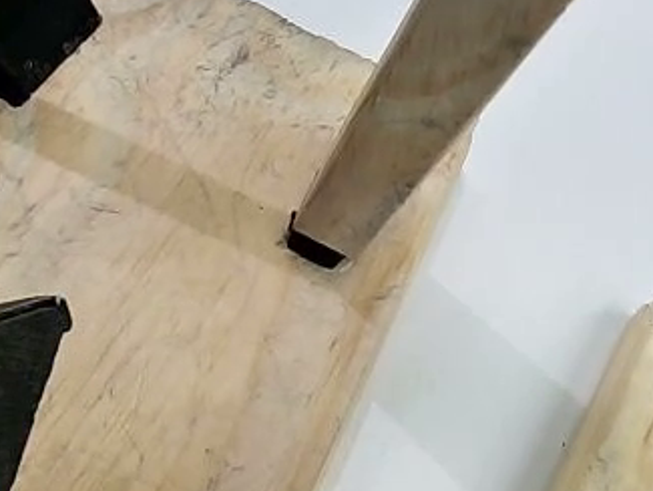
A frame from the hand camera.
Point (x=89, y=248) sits 149 millimetres from the camera.
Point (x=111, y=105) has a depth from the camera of 167 millimetres.
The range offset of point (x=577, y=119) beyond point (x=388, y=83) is 111 millimetres.
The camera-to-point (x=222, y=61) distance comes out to 178 millimetres.
